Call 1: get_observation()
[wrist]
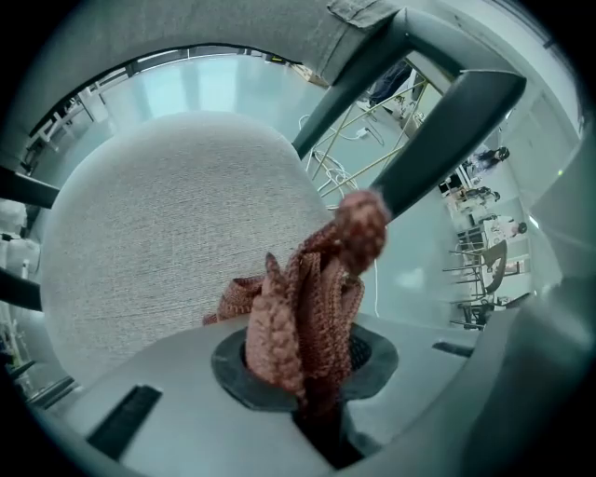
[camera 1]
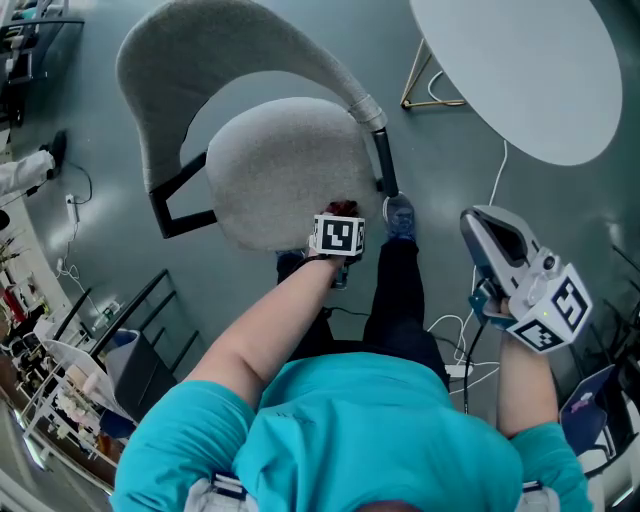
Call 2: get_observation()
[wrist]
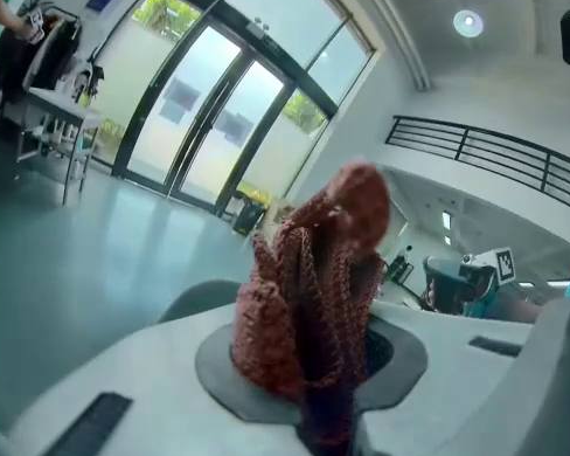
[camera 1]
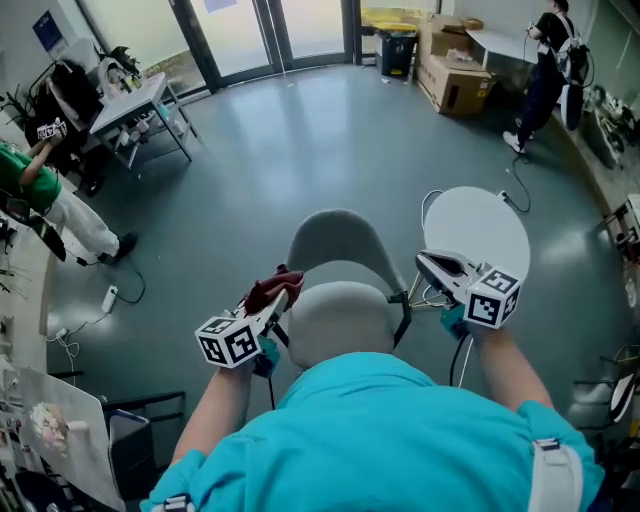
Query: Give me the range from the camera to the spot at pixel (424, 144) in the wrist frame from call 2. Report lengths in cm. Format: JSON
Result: {"result_cm": 252.8}
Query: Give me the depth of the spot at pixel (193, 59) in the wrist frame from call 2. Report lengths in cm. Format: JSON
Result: {"result_cm": 155.7}
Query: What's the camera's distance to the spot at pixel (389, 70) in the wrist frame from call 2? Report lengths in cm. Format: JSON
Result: {"result_cm": 241.8}
